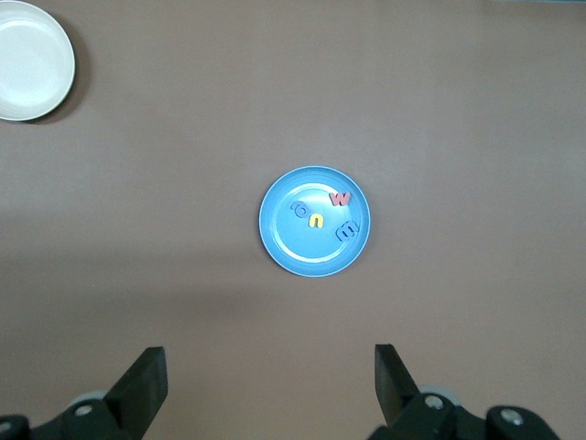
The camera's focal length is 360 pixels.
Before I do anything, I need to know how wide the plate at (314,217) is. Tell me briefly.
About 19.8 cm across.
